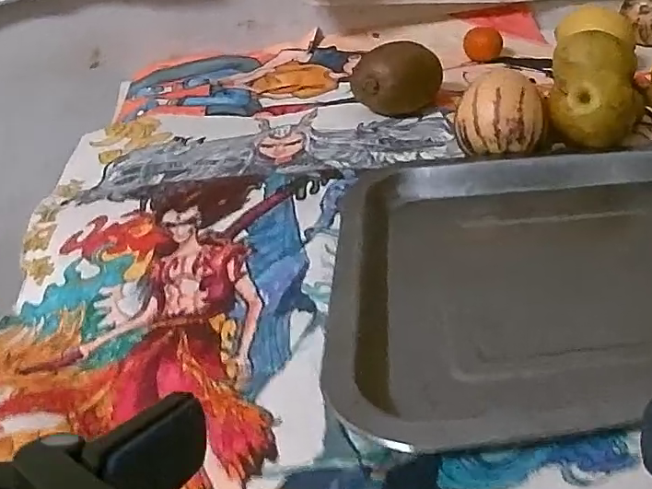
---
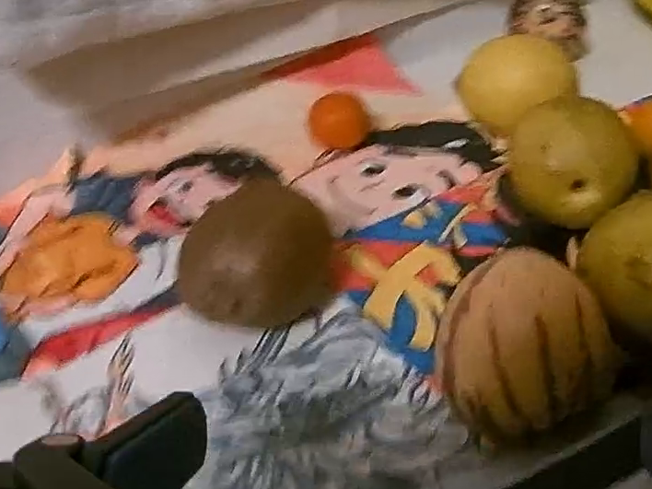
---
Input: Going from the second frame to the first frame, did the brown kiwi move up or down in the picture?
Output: up
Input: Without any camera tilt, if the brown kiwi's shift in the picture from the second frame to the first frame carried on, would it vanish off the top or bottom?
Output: top
